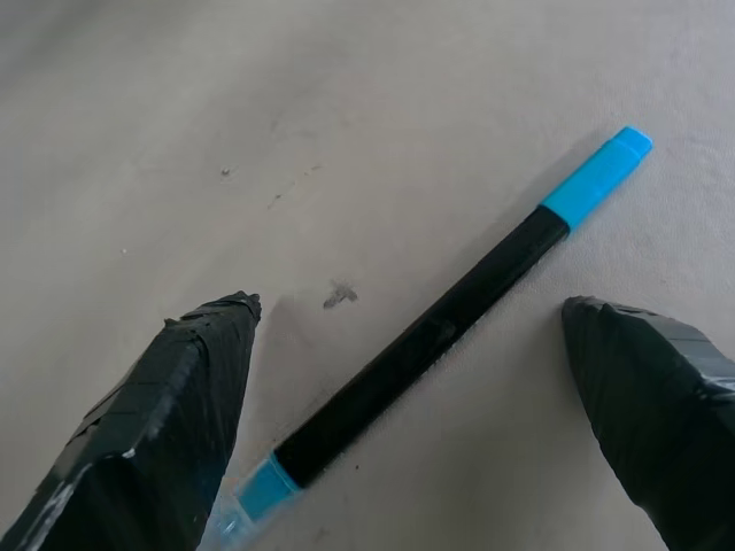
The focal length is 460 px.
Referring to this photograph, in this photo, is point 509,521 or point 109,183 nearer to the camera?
point 509,521

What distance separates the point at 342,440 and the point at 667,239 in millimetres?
88

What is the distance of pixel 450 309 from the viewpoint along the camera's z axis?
105 millimetres

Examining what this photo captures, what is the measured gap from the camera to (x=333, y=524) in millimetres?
93

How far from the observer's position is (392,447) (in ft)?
0.319

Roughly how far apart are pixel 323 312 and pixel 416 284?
24 millimetres

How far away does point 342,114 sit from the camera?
0.136 m

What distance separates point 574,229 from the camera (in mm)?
109

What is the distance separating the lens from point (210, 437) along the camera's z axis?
0.232 feet

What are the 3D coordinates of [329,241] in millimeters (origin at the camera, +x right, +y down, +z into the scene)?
(-9, -9, 120)

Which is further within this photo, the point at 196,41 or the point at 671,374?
the point at 196,41

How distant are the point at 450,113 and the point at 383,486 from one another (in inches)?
3.89

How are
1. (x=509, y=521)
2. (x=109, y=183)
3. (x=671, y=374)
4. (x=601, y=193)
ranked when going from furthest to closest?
(x=109, y=183)
(x=601, y=193)
(x=509, y=521)
(x=671, y=374)

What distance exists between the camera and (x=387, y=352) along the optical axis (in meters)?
0.104

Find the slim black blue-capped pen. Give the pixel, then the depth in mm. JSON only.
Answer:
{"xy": [442, 327], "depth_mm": 104}

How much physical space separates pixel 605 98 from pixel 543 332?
6.9cm

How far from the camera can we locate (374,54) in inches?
5.60

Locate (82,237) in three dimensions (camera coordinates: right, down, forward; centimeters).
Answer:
(-8.4, -1.1, 13.4)
